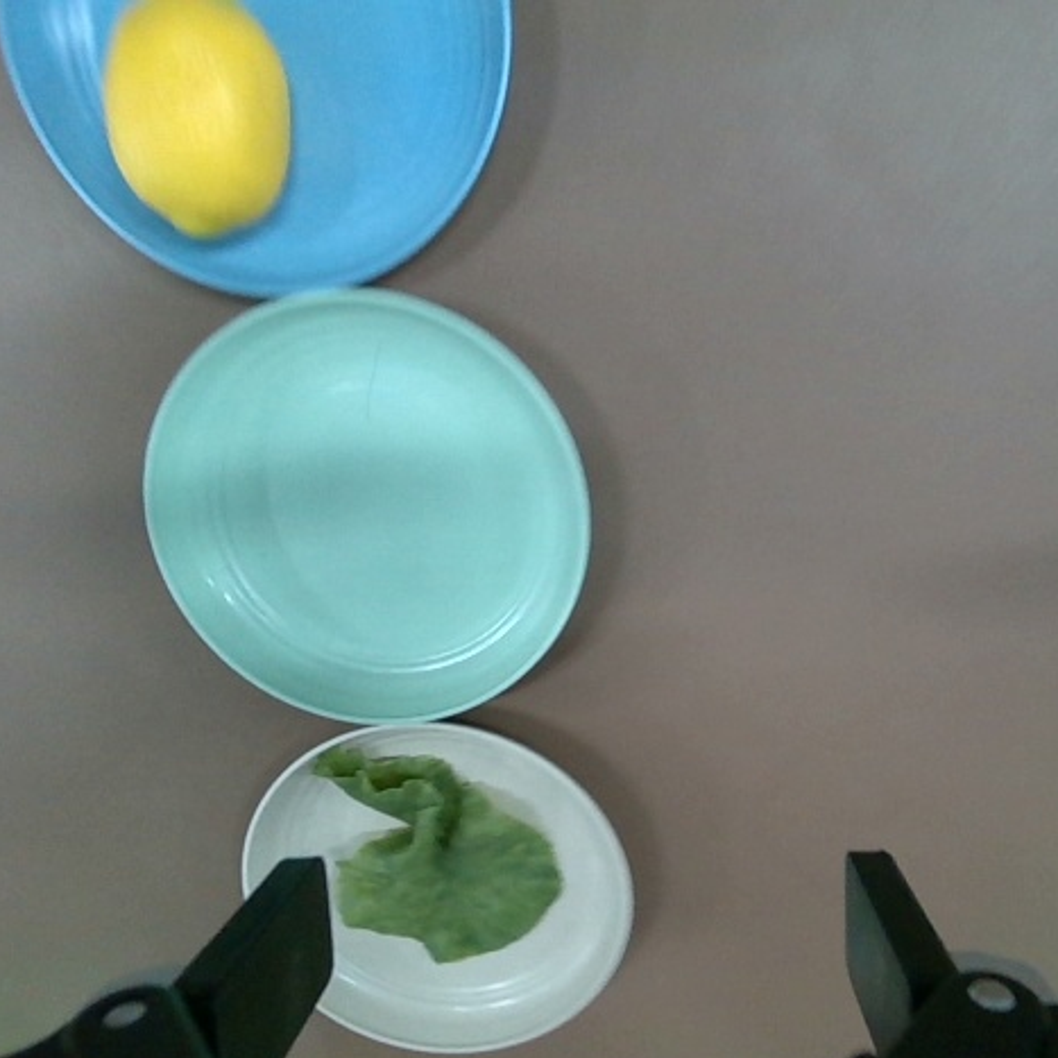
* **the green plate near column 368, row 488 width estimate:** 0.183 meters
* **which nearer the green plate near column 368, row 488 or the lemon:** the lemon
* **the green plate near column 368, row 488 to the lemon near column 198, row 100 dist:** 0.154 meters
